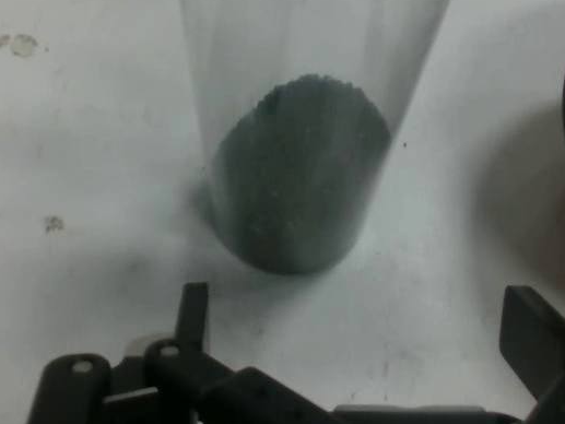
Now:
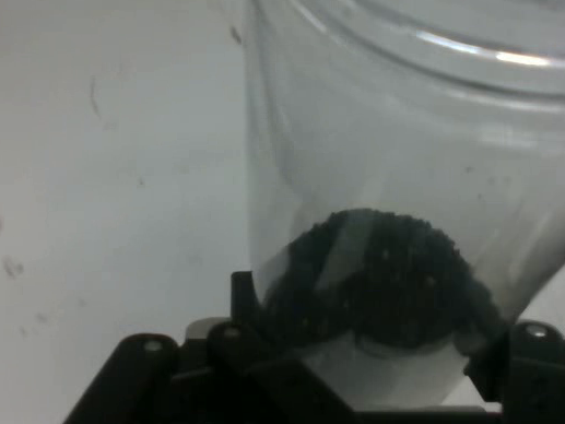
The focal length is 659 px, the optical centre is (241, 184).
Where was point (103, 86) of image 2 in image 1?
out of view
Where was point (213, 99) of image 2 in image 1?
out of view
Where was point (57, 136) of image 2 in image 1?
out of view
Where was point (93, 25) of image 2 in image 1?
out of view
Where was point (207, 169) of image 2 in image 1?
out of view
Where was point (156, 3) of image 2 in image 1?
out of view
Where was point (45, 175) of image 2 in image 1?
out of view
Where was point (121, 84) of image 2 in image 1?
out of view
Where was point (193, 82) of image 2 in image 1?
out of view
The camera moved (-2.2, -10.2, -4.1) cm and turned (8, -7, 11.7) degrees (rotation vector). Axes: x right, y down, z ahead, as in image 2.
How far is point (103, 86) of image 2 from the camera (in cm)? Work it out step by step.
Match in image 1: out of view, so can't triangulate
Estimated depth ≈ 49.8 cm
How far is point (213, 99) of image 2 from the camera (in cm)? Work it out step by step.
Match in image 1: out of view, so can't triangulate
Estimated depth ≈ 46.5 cm
